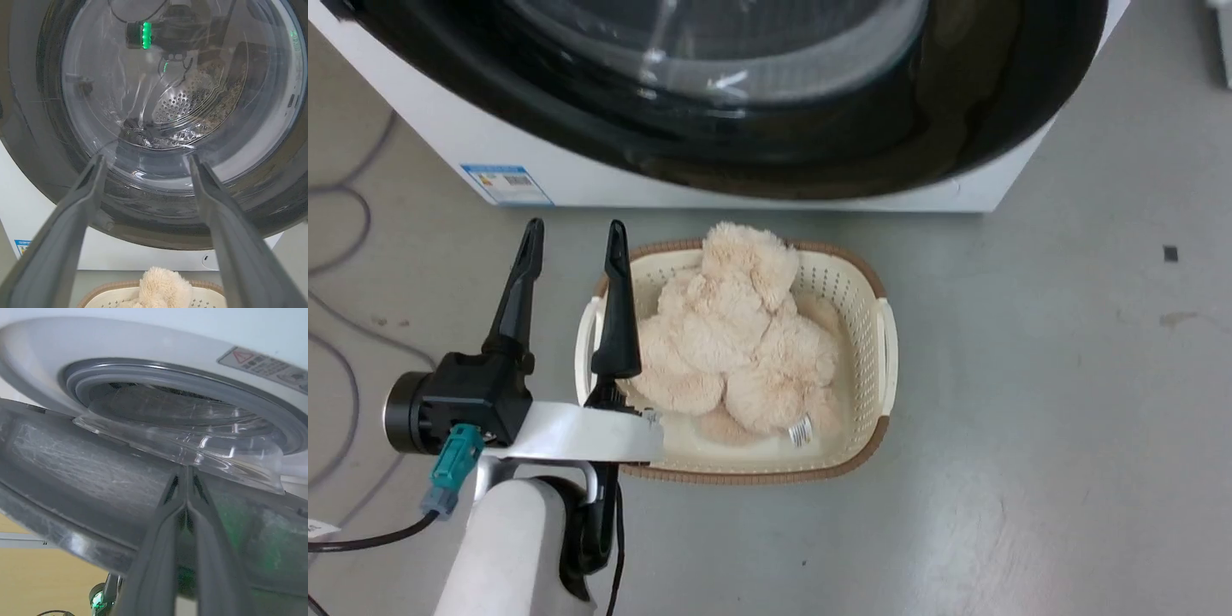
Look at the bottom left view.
Question: The surface at (142, 351) — depth, in millimetres? Tell me briefly.
Answer: About 137 mm.

Question: Distance, the surface at (295, 411) to the surface at (175, 357), in millimetres? Tell me briefly.
Answer: Approximately 101 mm.

Question: camera to the surface at (175, 357) distance pls
Use millimetres. Tell me briefly.
Answer: Depth: 131 mm.

Question: From the camera's point of view, which is nearer: the surface at (64, 381) or the surface at (295, 411)? Tell me briefly.
Answer: The surface at (295, 411), by the look of it.

Question: Is the separation between the surface at (196, 384) and the camera under 400 mm?
Answer: yes

Question: Which one is closer to the lens, the surface at (139, 340) or the surface at (302, 349), in this image? Tell me briefly.
Answer: The surface at (302, 349), I think.

